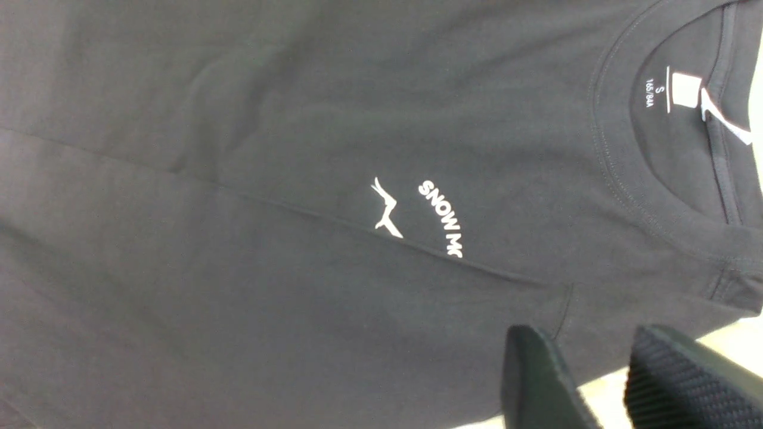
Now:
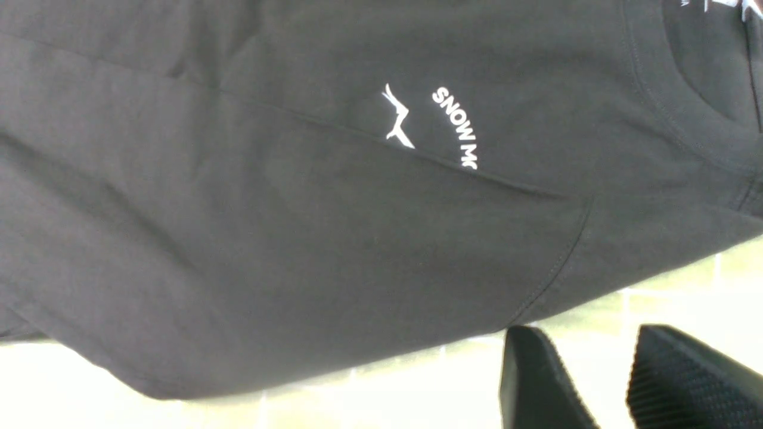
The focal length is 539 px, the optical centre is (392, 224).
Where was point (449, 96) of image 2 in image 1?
[434, 189]
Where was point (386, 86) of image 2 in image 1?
[375, 179]
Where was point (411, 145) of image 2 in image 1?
[399, 235]
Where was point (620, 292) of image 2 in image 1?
[603, 379]
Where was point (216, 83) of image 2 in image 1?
[215, 178]
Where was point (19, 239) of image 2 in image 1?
[16, 329]
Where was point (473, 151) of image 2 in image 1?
[458, 240]
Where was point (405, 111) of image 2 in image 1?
[393, 202]
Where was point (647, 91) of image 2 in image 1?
[619, 185]
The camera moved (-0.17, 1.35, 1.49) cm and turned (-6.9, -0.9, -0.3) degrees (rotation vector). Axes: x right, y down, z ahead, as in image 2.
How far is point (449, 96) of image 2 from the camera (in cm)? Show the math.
Same point in image 1: (434, 189)
Lens distortion: small
With the camera's turn undone = (434, 189) rotated by (6.9, 0.9, 0.3) degrees = (444, 123)
Parallax in y = 123 - 96 = 27 px
Pixels from centre = 123 - 224 = -101 px
Depth = (focal length × move down - pixels from centre × move ahead) / parallax = (539 × 1.35 - (-101) × 1.49) / 27 = (727.65 - (-150.49)) / 27 = 878.14 / 27 = 32.5 cm
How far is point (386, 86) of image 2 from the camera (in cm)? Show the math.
Same point in image 1: (375, 179)
Lens distortion: small
With the camera's turn undone = (375, 179) rotated by (6.9, 0.9, 0.3) degrees = (384, 113)
Parallax in y = 113 - 86 = 27 px
Pixels from centre = 113 - 224 = -111 px
Depth = (focal length × move down - pixels from centre × move ahead) / parallax = (539 × 1.35 - (-111) × 1.49) / 27 = (727.65 - (-165.39)) / 27 = 893.04 / 27 = 33.1 cm
